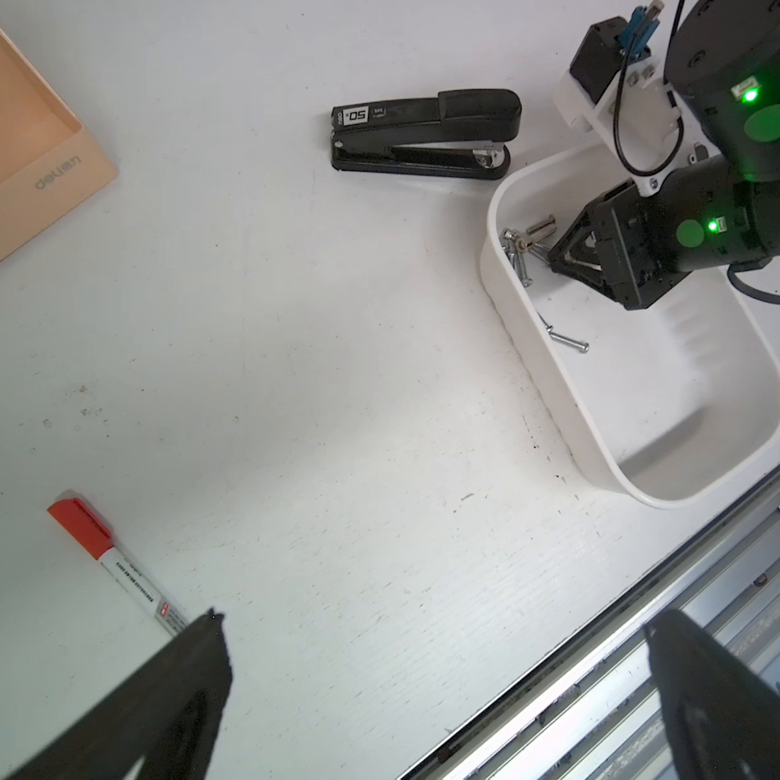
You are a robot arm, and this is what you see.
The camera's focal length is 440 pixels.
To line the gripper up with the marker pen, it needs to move twenty centimetres left.
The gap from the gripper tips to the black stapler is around thirty-four centimetres.
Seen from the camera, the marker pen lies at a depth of twenty-seven centimetres.
